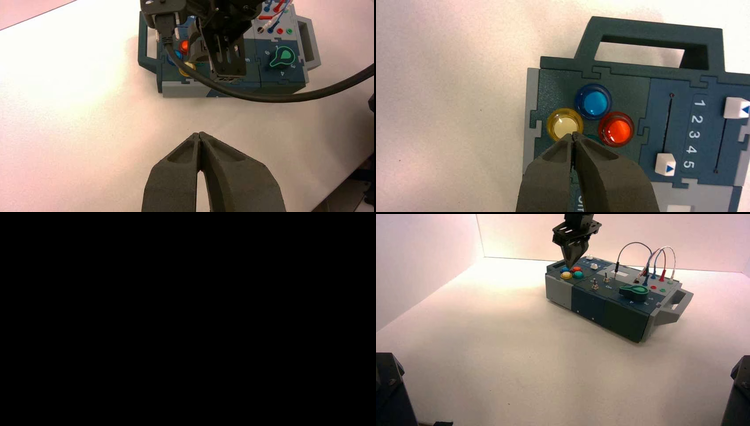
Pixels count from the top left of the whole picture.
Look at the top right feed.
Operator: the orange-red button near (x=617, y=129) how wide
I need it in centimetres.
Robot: 3.1 cm
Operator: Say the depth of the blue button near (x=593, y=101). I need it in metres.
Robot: 0.160 m
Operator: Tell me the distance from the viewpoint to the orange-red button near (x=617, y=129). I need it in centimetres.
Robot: 16.3 cm
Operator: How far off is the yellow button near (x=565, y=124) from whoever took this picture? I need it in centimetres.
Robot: 16.2 cm
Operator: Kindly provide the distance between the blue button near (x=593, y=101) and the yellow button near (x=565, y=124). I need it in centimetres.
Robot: 3.1 cm
